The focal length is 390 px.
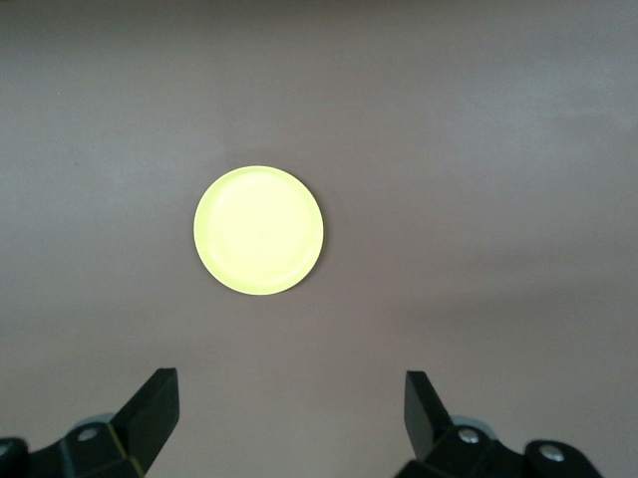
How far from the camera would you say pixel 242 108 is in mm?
538

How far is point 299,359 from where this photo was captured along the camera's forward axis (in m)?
0.583

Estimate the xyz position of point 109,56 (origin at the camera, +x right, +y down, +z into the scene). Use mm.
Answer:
(-297, -258, 534)

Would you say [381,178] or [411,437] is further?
[381,178]

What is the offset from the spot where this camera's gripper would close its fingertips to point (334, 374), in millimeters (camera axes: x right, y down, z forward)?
(30, 144, 420)

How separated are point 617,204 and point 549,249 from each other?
11.1 cm

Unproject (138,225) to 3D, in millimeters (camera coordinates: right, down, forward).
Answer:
(-269, -22, 564)

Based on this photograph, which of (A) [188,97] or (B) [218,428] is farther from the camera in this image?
(B) [218,428]

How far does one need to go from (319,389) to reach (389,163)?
35.3 cm

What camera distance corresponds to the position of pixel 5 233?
0.571 meters

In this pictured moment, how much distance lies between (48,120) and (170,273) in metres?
0.279

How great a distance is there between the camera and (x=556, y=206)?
54.3 centimetres

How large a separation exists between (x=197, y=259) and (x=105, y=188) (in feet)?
0.554

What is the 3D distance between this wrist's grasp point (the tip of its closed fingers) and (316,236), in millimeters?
391

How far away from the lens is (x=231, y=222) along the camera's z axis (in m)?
0.556

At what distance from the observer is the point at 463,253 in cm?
55.5

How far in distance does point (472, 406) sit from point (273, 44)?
60.3 centimetres

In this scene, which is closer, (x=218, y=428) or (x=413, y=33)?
(x=413, y=33)

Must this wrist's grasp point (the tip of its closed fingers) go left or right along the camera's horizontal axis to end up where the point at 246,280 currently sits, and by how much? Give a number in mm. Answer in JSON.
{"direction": "left", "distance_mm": 98}

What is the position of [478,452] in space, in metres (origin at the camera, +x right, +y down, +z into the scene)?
(0.040, 0.054, 0.098)

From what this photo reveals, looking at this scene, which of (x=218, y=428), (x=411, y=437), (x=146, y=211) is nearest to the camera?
(x=411, y=437)

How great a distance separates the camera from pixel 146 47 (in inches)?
20.93

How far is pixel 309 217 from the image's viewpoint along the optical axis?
54.8 centimetres

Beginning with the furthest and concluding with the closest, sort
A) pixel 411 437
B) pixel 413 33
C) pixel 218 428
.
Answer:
1. pixel 218 428
2. pixel 413 33
3. pixel 411 437

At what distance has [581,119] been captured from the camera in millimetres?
528

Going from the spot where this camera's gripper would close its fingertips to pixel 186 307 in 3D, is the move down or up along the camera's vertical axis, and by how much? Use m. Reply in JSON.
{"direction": "down", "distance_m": 0.040}

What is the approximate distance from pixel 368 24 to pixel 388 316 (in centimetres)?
41.0
